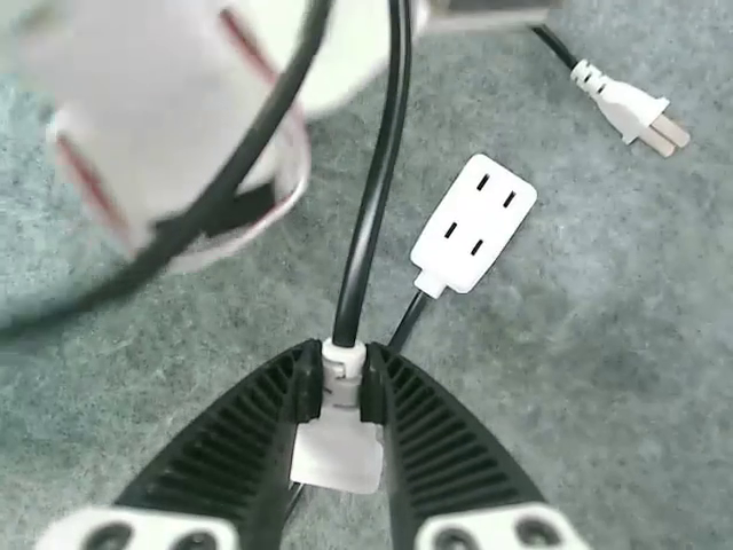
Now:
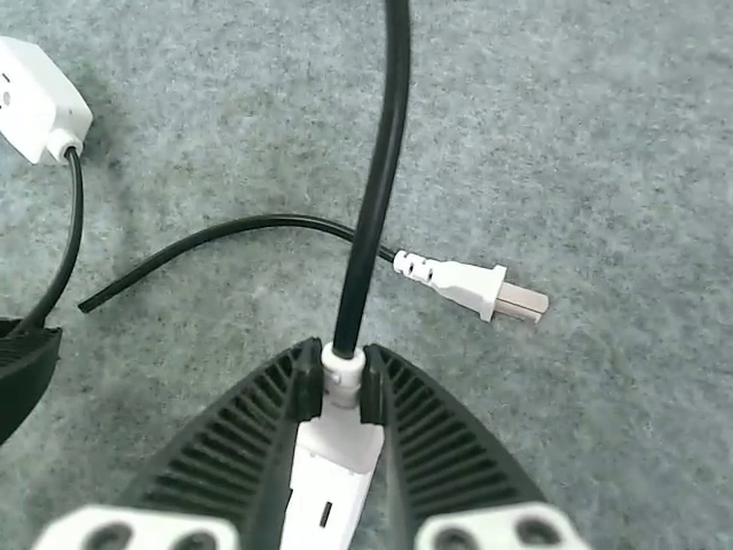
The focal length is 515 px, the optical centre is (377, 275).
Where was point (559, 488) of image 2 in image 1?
[636, 279]
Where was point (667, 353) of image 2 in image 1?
out of view
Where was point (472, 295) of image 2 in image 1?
[631, 115]
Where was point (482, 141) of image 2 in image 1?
out of view
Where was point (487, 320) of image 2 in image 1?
[627, 143]
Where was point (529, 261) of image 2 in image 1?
[678, 105]
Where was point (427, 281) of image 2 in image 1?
[595, 94]
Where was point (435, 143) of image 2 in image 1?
out of view
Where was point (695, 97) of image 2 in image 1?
out of view
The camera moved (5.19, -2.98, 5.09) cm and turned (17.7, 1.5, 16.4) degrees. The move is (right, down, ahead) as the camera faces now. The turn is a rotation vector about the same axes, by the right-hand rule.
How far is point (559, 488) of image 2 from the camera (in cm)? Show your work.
Same point in image 1: (636, 279)
Lens distortion: small
Without the rotation = (636, 279) rotated by (-17.7, -1.5, -16.4) degrees = (640, 365)
Disparity in y = 365 - 488 = -123 px
Pixels from centre = 365 - 275 = 90 px
Depth = (focal length × move down - pixels from centre × move ahead) / disparity = (515 × (-2.98) - 90 × 5.09) / (-123) = (-1534.7 - 458.1) / (-123) = -1992.8 / (-123) = 16.2 cm
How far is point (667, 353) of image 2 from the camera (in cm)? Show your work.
Same point in image 1: out of view, so can't triangulate
Estimated depth ≈ 18.1 cm
